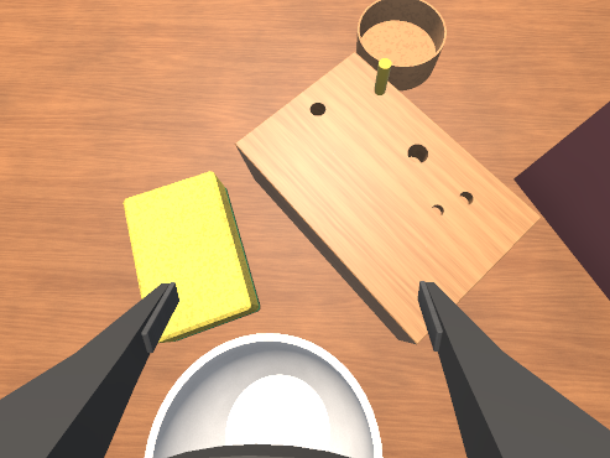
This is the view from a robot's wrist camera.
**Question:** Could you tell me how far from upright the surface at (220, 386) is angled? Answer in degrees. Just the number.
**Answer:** 32

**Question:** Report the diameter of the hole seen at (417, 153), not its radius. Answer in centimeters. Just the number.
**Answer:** 1.2

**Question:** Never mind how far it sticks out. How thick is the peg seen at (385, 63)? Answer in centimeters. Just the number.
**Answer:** 0.7

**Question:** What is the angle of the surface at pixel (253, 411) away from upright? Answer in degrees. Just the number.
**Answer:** 90

